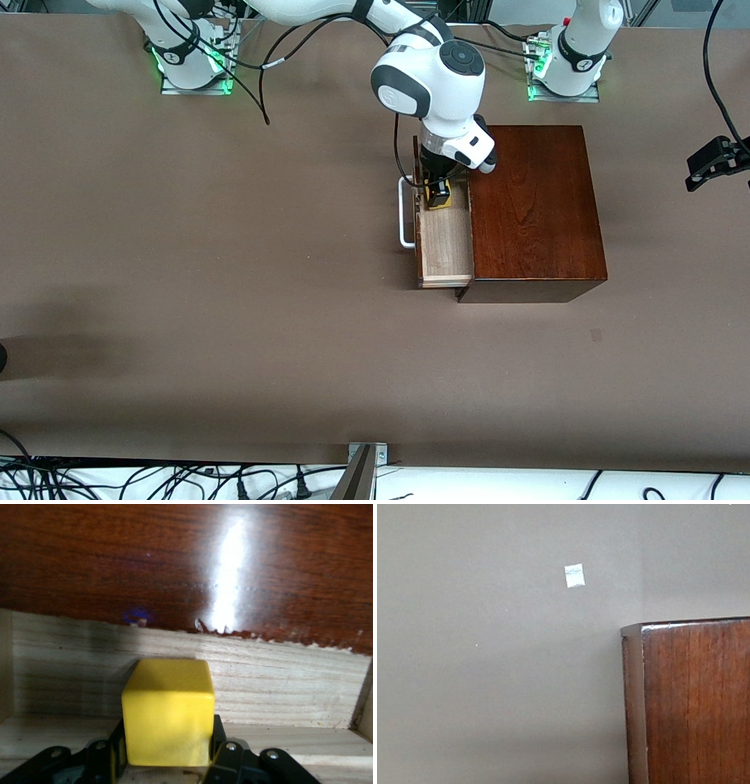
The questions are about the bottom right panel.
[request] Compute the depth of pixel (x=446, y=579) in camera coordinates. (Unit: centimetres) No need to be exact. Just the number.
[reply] 59
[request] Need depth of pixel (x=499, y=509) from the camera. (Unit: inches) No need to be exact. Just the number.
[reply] 23
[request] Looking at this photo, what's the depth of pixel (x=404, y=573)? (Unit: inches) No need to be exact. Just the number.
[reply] 23
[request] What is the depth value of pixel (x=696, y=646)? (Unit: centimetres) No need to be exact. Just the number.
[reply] 37
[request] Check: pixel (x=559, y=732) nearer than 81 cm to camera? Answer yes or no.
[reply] Yes.
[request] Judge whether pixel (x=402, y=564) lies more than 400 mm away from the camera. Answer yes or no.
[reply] Yes.
